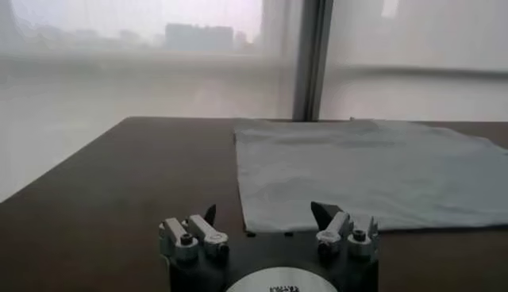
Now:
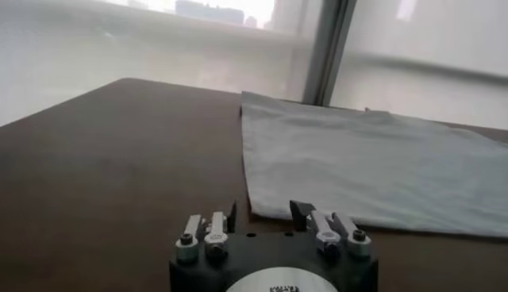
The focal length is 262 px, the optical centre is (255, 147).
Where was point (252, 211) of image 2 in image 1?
[246, 229]
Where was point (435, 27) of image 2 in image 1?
[407, 35]
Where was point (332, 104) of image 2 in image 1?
[320, 117]
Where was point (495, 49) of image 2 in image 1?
[466, 49]
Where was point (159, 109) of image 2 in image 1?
[161, 144]
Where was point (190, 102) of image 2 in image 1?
[188, 134]
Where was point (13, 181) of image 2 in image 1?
[50, 226]
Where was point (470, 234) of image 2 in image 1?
[434, 229]
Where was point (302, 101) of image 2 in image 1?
[292, 119]
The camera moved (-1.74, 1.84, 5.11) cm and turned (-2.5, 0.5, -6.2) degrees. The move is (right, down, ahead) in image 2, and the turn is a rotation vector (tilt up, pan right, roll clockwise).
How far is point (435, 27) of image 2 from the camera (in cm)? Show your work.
Same point in image 1: (407, 35)
Lens distortion: small
Corrected for the turn = (407, 35) rotated by (2.5, -0.5, 6.2) degrees = (419, 39)
Shift in x = 419 - 435 = -16 px
Pixels from centre = 419 - 255 = 164 px
Depth = (focal length · move right - pixels from centre · move ahead) / shift = (262 · (-1.74) - 164 · 5.11) / (-16) = (-455.88 - 838.04) / (-16) = -1293.92 / (-16) = 80.9 cm
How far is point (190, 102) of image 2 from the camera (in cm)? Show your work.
Same point in image 1: (188, 134)
Lens distortion: small
Corrected for the turn = (188, 134) rotated by (2.5, -0.5, 6.2) degrees = (188, 115)
Shift in y = 115 - 102 = 13 px
Pixels from centre = 115 - 147 = -32 px
Depth = (focal length · move down - pixels from centre · move ahead) / shift = (262 · 1.84 - (-32) · 5.11) / 13 = (482.08 - (-163.52)) / 13 = 645.6 / 13 = 49.7 cm
